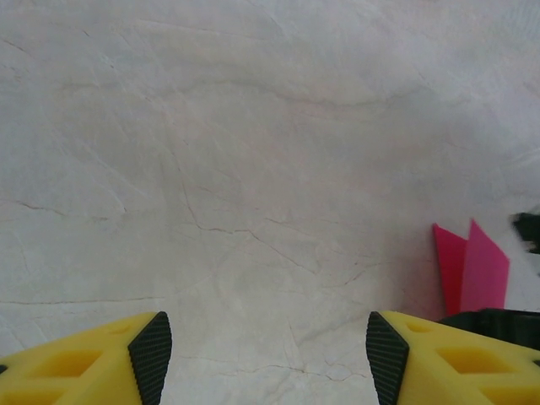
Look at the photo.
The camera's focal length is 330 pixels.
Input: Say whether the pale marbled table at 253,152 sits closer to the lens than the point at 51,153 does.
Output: nope
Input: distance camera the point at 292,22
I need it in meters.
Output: 0.296
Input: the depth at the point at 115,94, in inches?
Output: 8.8
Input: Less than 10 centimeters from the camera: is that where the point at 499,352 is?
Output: yep
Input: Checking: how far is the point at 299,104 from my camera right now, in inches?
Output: 11.0
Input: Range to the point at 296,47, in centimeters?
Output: 29.1
